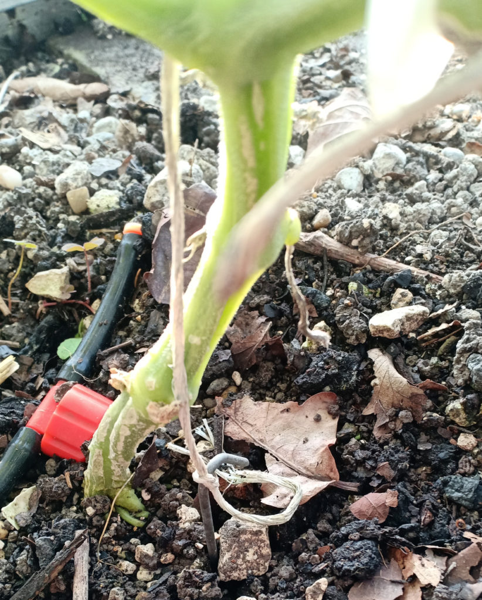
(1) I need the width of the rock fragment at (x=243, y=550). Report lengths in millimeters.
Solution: Roughly 15 mm.
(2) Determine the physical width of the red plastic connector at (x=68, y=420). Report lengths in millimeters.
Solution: That'd be about 18 mm.
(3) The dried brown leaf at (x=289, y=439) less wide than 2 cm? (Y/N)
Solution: N
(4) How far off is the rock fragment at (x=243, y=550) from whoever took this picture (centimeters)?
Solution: 20.4 cm.
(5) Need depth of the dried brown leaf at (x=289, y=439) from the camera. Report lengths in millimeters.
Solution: Estimated at 226 mm.
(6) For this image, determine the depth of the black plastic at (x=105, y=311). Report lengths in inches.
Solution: 10.3 in, roughly.
